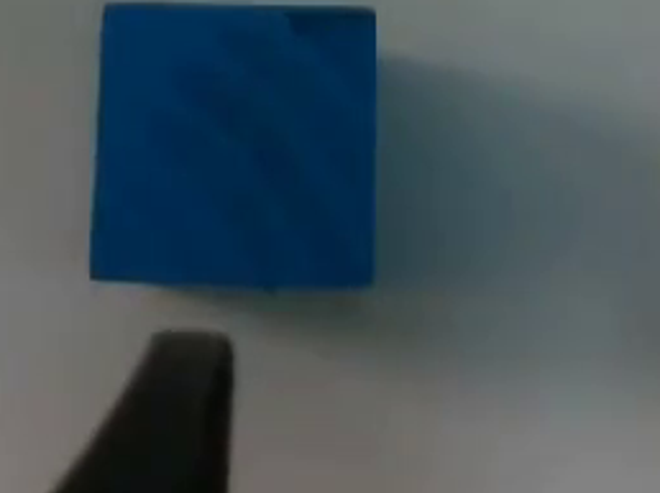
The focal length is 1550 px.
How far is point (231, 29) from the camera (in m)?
0.28
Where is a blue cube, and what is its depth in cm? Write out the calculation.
Pixel: (234, 139)
Edges: (232, 284), (237, 6)
Span in the image = sqrt((237 - 232)^2 + (284 - 6)^2) = 278 px
Actual span ≈ 4.9 cm
Distance = focal length * actual span / span in the image = 1550 * 4.9 / 278 = 27.3 cm
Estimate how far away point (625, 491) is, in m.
0.30
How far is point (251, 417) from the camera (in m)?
0.31
